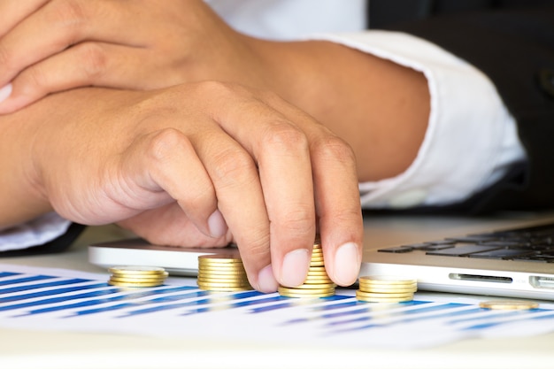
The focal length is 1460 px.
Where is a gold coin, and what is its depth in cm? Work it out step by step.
Position in the image: (509, 304)
Edge pixels: (479, 304), (538, 304)
Span in the image = 538 - 479 = 59 px
Actual span ≈ 2.3 cm
Depth = focal length × actual span / span in the image = 1460 × 2.3 / 59 = 56.9 cm
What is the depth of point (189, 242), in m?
0.67
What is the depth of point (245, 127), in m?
0.60
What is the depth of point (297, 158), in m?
0.59
